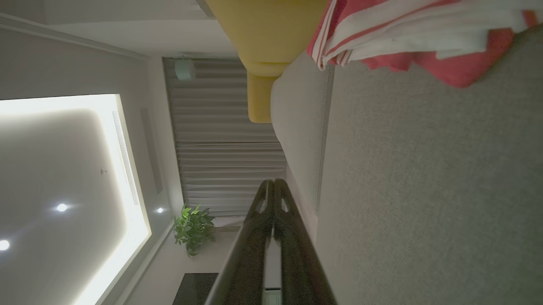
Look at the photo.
depth difference (the point at column 216, row 159 farther than the point at column 431, row 187):
371 cm
the point at column 259, row 75 depth (from camera):
252 cm
deeper of the point at column 88, row 105 and the point at column 47, row 80:
The point at column 88, row 105
farther from lens, the point at column 391, row 134 or the point at column 81, row 131:
The point at column 81, row 131
the point at column 391, row 134 / the point at column 81, row 131 distance:
310 cm
